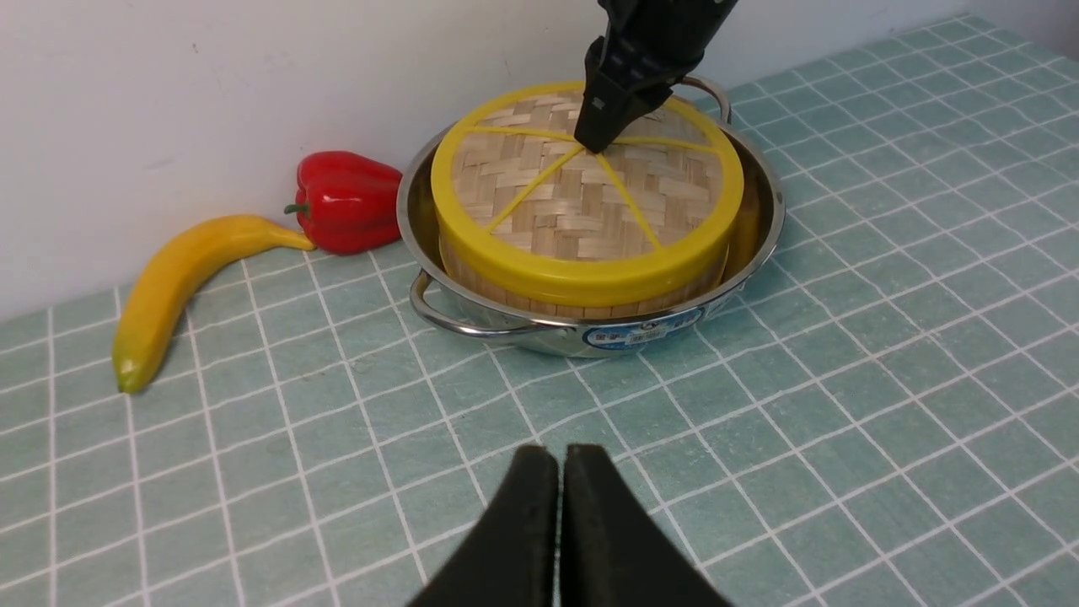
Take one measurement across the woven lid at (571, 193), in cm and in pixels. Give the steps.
Actual size ≈ 20.7 cm
Opposite edges: (431, 170), (732, 220)
Size in the image = √((732 − 431)² + (220 − 170)²) = 305 px
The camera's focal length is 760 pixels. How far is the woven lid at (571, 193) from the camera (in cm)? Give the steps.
Depth = focal length × actual size / size in the image = 760 × 20.7 / 305 = 51.6 cm
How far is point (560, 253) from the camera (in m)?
0.473
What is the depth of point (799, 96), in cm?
77.5
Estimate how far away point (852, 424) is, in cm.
49.2
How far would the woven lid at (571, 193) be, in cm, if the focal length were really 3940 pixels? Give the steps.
Depth = focal length × actual size / size in the image = 3940 × 20.7 / 305 = 267.4 cm
